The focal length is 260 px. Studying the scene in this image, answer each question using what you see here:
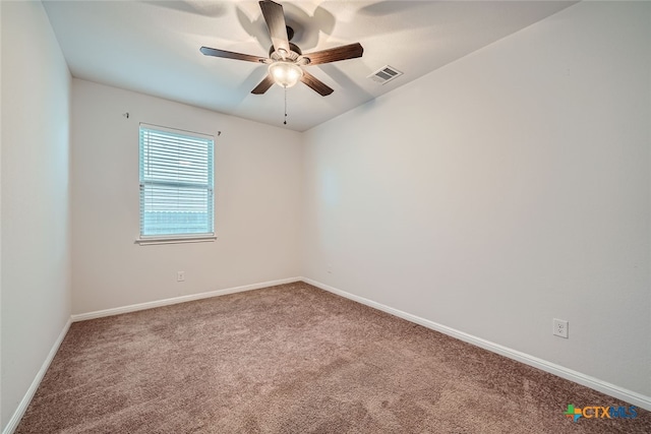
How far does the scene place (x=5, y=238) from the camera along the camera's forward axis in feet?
4.46

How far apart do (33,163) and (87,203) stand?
4.62 feet

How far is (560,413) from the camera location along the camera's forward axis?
1534 mm

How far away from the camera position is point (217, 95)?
10.5ft

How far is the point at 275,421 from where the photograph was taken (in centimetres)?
147

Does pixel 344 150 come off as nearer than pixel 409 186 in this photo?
No

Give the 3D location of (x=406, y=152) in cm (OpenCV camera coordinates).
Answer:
(91, -72, 294)

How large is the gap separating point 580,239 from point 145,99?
453cm

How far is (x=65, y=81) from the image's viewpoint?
254 centimetres

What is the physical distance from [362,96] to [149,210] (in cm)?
304

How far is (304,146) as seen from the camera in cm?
458

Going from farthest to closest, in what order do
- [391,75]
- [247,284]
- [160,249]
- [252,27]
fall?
1. [247,284]
2. [160,249]
3. [391,75]
4. [252,27]

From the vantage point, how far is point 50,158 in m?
2.07

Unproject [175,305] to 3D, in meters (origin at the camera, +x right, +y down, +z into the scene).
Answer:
(-1.93, 1.14, 3.37)

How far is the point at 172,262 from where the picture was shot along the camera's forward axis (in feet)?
11.2

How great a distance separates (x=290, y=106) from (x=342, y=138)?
33.5 inches

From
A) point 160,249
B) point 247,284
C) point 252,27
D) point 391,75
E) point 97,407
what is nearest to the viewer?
point 97,407

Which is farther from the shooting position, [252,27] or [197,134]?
[197,134]

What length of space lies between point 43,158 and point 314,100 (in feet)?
8.61

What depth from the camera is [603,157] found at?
1.71 m

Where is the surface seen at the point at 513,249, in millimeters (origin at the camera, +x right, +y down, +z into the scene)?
(1530, 265, 2127)

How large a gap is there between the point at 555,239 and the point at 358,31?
7.19 ft
